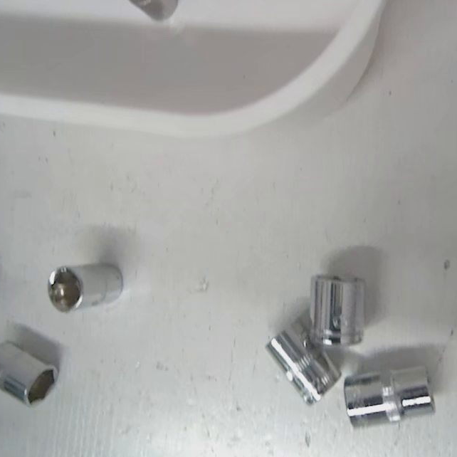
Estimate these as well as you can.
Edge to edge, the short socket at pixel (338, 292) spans 1.9 centimetres.
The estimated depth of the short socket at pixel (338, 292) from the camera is 16.5 centimetres.
